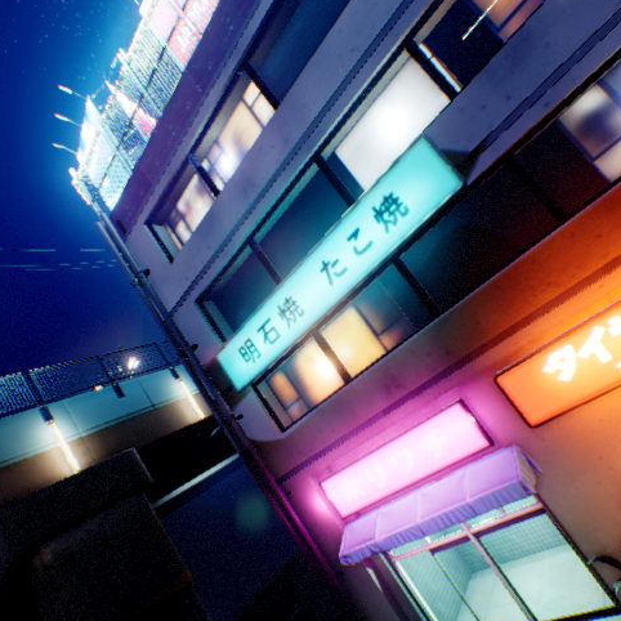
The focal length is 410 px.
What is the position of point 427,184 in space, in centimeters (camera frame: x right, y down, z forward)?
(226, -239, 819)

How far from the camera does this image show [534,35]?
7.10m

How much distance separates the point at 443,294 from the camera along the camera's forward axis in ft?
29.5

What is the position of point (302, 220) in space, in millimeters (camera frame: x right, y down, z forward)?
(-205, -2226, 10701)

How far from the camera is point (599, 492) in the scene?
7441mm

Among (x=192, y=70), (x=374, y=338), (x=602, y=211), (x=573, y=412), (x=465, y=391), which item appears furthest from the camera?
(x=192, y=70)

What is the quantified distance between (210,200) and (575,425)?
1058cm

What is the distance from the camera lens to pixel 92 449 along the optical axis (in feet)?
43.4

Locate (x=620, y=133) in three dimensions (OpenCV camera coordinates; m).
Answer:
(5.18, -2.93, 7.10)

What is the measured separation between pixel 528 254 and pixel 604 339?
1.95 meters

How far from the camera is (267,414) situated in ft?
37.2

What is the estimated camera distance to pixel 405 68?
8884 millimetres

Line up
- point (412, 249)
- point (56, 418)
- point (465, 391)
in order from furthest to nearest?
1. point (56, 418)
2. point (412, 249)
3. point (465, 391)

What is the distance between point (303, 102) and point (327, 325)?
5112mm

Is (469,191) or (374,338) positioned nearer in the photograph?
(469,191)

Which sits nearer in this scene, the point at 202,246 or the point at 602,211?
the point at 602,211

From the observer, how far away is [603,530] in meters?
7.46

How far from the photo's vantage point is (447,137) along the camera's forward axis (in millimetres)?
7985

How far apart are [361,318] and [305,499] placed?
5238mm

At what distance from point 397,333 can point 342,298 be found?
5.09 feet

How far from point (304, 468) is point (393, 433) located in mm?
2704

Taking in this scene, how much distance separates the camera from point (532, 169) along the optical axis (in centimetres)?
786

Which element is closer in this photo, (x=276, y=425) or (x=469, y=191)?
(x=469, y=191)
